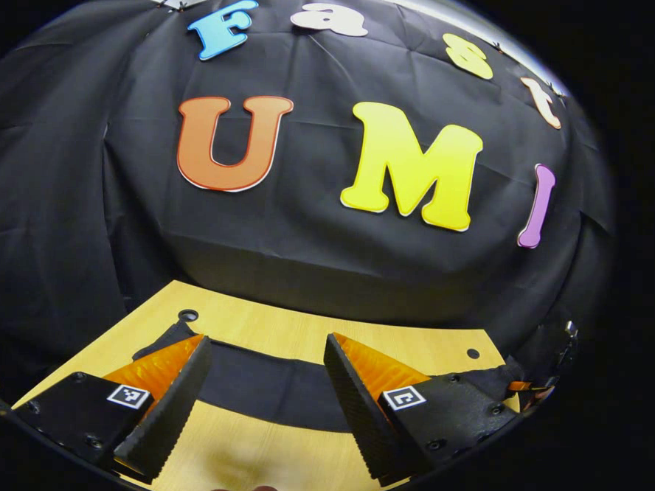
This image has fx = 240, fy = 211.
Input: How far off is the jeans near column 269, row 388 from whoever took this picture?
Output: About 35.4cm.
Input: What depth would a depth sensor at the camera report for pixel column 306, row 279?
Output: About 60.1cm.
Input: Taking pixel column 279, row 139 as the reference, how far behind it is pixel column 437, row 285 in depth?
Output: About 12.5cm.
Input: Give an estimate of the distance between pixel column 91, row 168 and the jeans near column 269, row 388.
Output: About 83.0cm.
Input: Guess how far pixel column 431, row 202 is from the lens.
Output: About 52.5cm.
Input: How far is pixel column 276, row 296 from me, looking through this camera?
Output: About 63.2cm.
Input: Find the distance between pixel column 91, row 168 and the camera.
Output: About 40.0cm.
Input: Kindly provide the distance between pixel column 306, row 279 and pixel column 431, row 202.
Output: About 38.3cm.
